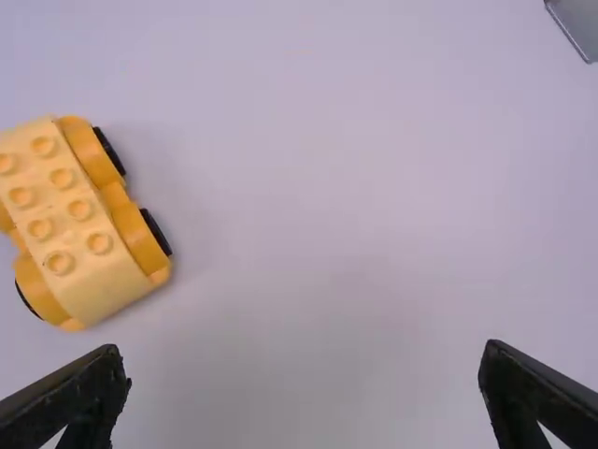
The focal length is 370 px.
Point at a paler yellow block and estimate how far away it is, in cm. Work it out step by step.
Position in the image: (96, 253)
Edges: (12, 129), (117, 309)
Apparent span = √((117 - 12)² + (309 - 129)²) = 208 px
Physical span ≈ 8.9 cm
Distance = focal length · physical span / apparent span = 370 · 8.9 / 208 = 15.8 cm
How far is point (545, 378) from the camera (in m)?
0.071
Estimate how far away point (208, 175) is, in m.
0.206
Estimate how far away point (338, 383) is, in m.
0.195
